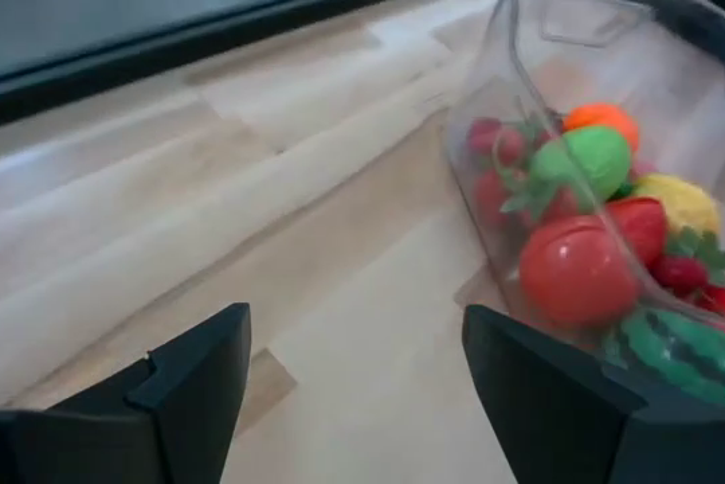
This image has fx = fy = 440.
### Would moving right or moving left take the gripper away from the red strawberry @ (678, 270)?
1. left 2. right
1

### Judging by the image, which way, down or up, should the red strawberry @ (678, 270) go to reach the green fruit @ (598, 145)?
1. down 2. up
2

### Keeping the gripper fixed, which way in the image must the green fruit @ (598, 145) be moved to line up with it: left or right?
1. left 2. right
1

